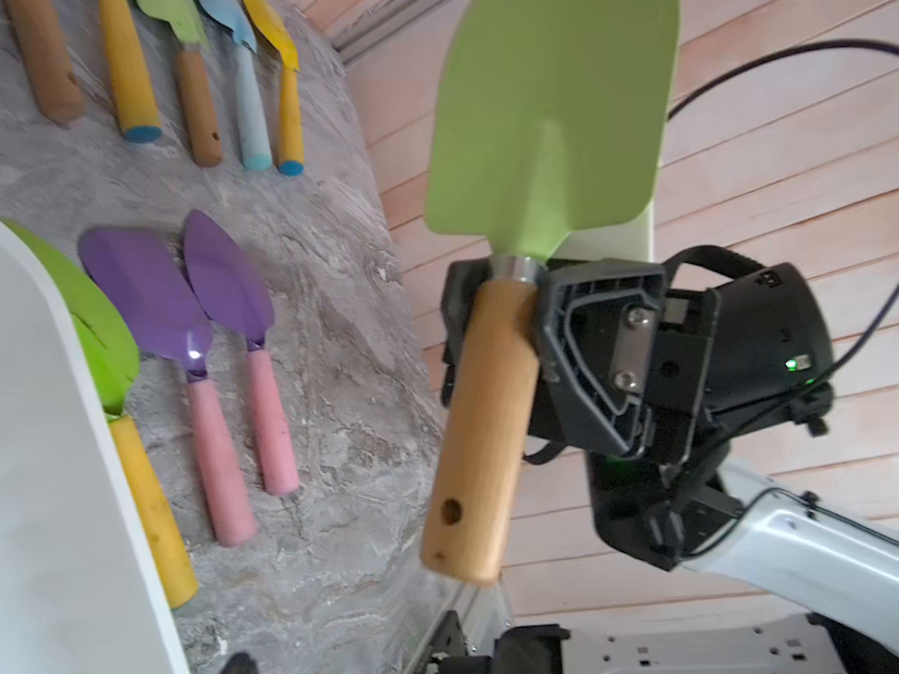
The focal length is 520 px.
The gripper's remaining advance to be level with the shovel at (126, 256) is 243 millimetres.
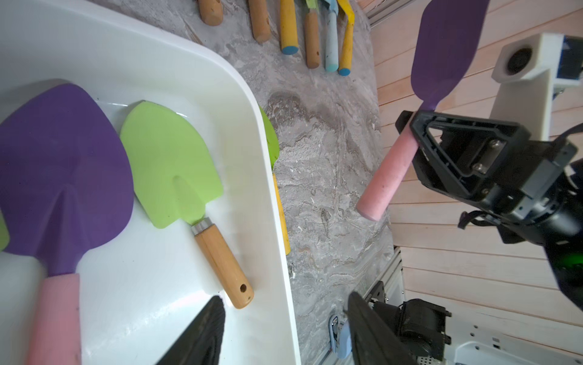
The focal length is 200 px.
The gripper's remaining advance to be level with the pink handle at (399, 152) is 103 millimetres.
